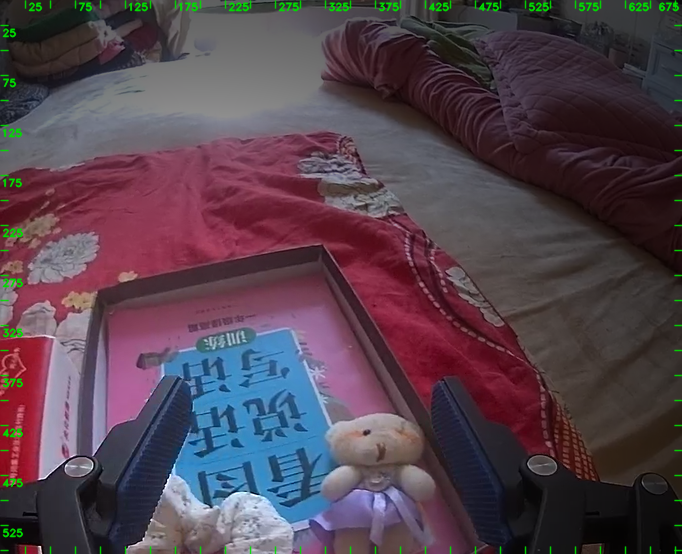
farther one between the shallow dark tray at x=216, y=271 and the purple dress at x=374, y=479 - the shallow dark tray
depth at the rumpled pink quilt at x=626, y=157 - 0.536 meters
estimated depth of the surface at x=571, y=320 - 0.367 meters
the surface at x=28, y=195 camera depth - 0.532 meters
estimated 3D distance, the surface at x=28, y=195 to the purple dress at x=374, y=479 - 0.666 meters
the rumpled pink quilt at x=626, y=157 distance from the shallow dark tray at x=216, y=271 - 0.630 meters
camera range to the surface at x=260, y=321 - 0.357 meters
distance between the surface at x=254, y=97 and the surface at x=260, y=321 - 0.789 meters
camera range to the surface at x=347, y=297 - 0.363 meters
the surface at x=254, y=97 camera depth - 0.958 meters
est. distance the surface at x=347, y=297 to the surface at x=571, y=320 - 0.227 meters
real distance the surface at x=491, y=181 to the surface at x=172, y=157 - 0.526 meters
